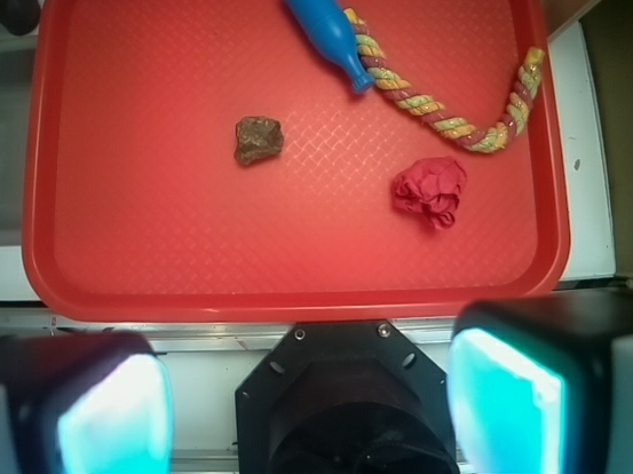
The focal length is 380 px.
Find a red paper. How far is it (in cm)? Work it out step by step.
Pixel: (428, 188)
Edge pixels: (395, 178), (460, 197)
Apparent size = √((460 - 395)² + (197 - 178)²) = 68 px
Real size ≈ 4.7 cm
Distance = focal length · real size / apparent size = 380 · 4.7 / 68 = 26.3 cm
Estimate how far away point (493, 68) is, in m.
0.303
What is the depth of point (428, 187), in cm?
24.9
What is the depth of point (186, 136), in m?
0.290
